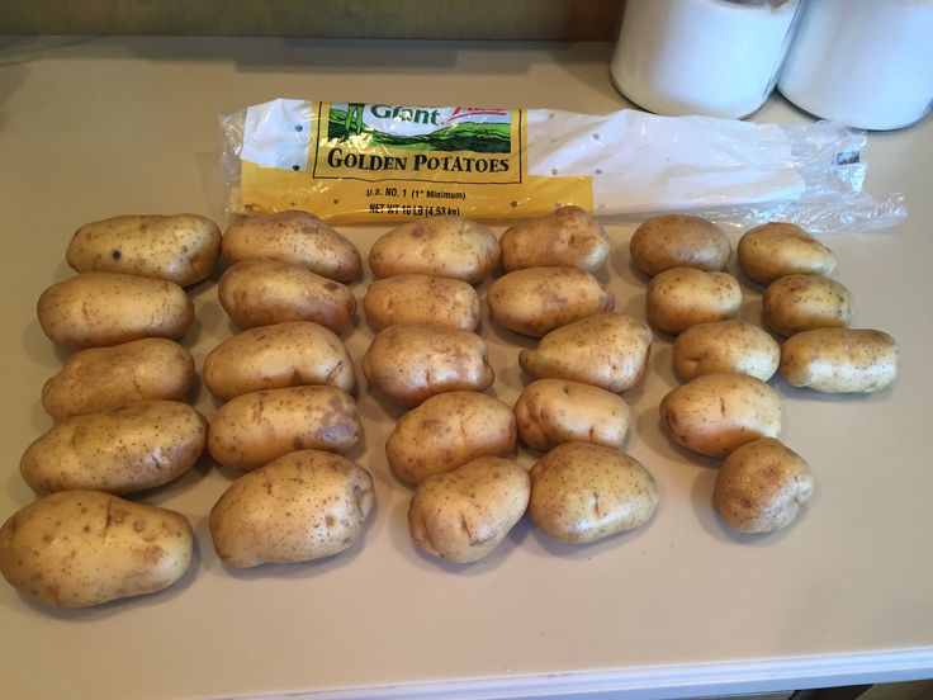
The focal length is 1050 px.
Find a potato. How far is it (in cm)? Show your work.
Location: (117, 449)
Edges: (19, 468), (207, 430)
Apparent size = sqrt((207 - 19)^2 + (468 - 430)^2) = 192 px
Physical size: about 11.0 cm
Distance from the camera = focal length * physical size / apparent size = 1050 * 11.0 / 192 = 60.2 cm
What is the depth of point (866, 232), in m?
0.793
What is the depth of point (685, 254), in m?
0.721
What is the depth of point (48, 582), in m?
0.561
